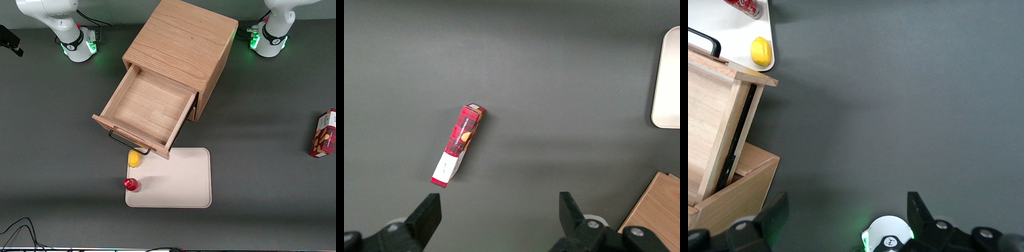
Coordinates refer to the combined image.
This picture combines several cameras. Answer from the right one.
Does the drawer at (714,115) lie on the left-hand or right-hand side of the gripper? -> left
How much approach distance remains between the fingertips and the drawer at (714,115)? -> roughly 30.1cm
